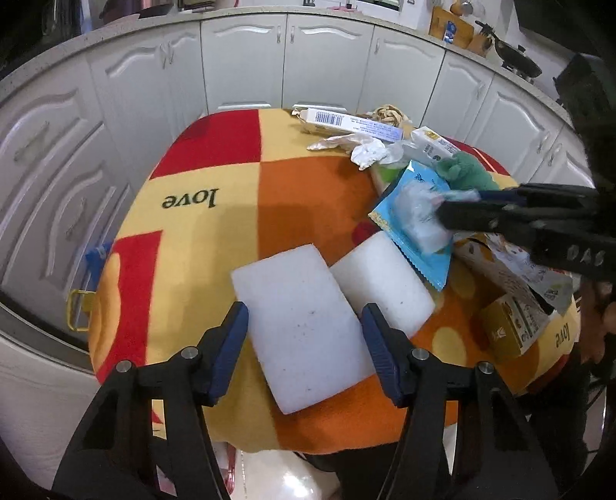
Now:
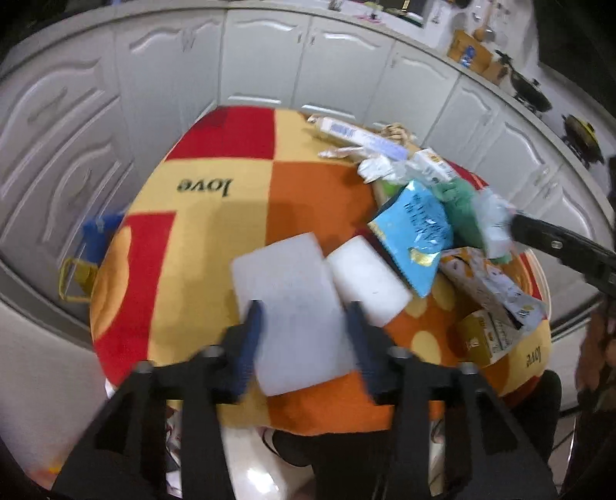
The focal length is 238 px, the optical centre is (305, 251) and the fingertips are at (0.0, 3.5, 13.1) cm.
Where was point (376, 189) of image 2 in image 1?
[374, 176]
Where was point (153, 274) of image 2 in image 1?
[145, 297]
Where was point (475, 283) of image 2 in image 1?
[496, 266]
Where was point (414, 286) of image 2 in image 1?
[429, 279]
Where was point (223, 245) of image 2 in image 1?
[215, 258]
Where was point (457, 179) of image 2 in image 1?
[460, 153]
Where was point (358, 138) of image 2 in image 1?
[347, 125]
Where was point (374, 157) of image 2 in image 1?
[367, 142]
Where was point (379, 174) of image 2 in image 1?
[373, 158]
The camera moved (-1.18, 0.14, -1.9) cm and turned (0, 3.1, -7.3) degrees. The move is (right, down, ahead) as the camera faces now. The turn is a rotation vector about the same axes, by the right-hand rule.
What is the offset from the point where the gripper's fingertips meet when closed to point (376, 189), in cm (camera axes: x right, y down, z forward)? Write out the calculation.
In image 1: (374, 176)
Lens distortion: small
With the camera's turn undone = (374, 176) rotated by (0, -3.1, 7.3) degrees = (369, 186)
Disparity in x = 369 − 376 = -7 px, too small to triangulate
Estimated depth ≈ 24.1 cm
Right of the camera ≈ 7.6 cm
Down from the camera ≈ -6.7 cm
From the fingertips = (right, down, depth) − fingertips = (7.6, -6.7, 24.1) − (0.0, 3.5, 13.1) = (7.6, -10.2, 11.0) cm
Between the fingers? no
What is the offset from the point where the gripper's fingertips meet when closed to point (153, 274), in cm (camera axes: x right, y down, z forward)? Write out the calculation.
In image 1: (145, 297)
Lens distortion: too large to triangulate
Estimated depth ≈ 15.2 cm
Right of the camera ≈ -11.4 cm
Down from the camera ≈ 1.7 cm
From the fingertips = (right, down, depth) − fingertips = (-11.4, 1.7, 15.2) − (0.0, 3.5, 13.1) = (-11.4, -1.8, 2.1) cm
Between the fingers? no
